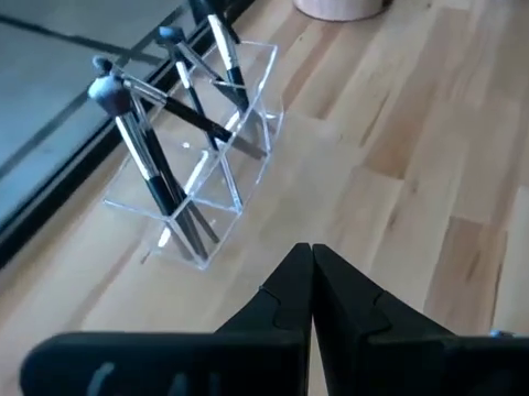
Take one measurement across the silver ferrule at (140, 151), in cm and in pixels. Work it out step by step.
Actual size ≈ 4.3 cm
Edge pixels: (123, 116), (153, 176)
Size in pixels = sqrt((153 - 123)^2 + (176 - 116)^2) = 67 px
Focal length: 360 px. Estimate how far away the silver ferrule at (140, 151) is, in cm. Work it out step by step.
Distance = focal length * actual size / size in pixels = 360 * 4.3 / 67 = 23.1 cm
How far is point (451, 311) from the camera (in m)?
0.244
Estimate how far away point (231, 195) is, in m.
0.307
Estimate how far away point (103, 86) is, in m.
0.222
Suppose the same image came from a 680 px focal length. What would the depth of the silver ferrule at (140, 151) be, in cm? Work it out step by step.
Distance = focal length * actual size / size in pixels = 680 * 4.3 / 67 = 43.6 cm
